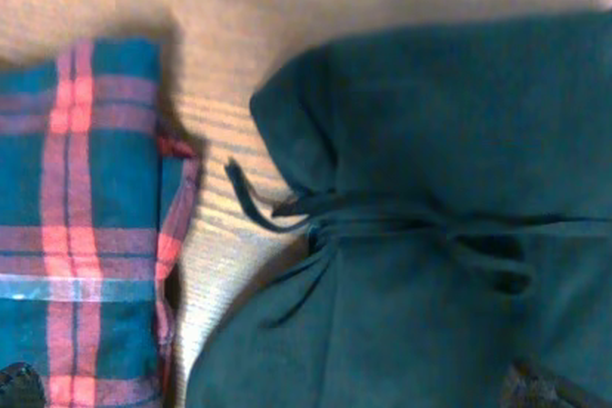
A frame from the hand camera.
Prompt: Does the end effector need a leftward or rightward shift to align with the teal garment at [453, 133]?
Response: Right

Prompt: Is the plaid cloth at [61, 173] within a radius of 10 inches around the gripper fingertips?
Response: Yes

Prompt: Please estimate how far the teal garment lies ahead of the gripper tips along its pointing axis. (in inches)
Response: 6.5 inches

